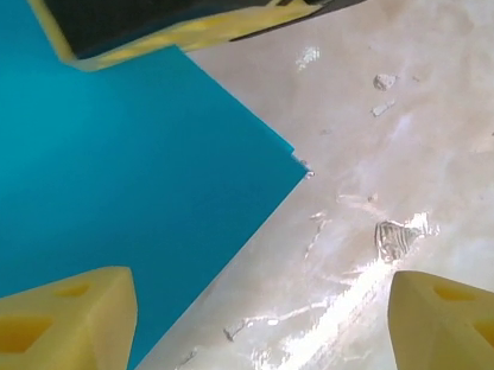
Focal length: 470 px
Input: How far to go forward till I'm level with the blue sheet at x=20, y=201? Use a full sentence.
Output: Moving straight along its axis, the tool tip reaches the level of the blue sheet at x=20, y=201 after 3.3 cm.
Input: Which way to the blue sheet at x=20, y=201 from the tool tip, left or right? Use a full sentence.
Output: The blue sheet at x=20, y=201 is positioned to the gripper's left.
